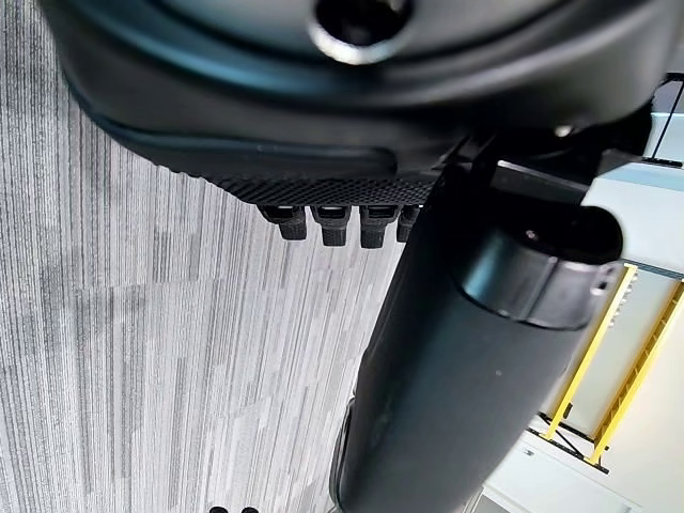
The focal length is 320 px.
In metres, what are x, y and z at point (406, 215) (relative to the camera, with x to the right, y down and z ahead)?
(0.024, -0.028, 0.166)

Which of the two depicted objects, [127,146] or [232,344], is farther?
[232,344]

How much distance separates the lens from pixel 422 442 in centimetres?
8.1

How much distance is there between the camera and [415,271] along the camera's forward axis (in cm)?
7.0

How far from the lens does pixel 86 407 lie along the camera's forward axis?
26.86 inches

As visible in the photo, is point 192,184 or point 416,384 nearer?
point 416,384

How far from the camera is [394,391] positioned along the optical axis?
3.10 inches

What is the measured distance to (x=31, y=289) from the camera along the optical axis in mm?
538

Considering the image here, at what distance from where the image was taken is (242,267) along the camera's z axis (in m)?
0.87

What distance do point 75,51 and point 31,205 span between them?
66.3 cm

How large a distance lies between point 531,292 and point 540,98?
0.03 m

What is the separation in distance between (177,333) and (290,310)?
37.2cm

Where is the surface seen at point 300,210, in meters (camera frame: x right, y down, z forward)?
(-0.030, -0.031, 0.168)

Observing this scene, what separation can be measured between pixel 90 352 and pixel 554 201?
0.84 m

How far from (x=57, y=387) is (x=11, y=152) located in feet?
1.43

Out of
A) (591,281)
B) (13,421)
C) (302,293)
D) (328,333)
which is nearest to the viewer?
(591,281)

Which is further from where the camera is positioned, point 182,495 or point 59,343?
point 182,495

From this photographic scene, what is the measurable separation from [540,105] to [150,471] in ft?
3.81

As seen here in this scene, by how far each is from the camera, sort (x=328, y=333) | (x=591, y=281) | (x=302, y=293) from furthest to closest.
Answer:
(x=328, y=333) → (x=302, y=293) → (x=591, y=281)

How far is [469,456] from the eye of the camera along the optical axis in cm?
8.0

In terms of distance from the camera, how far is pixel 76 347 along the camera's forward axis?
0.62 metres

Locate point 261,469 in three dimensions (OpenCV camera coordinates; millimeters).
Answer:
(-398, 805, 1323)

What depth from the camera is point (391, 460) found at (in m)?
0.09
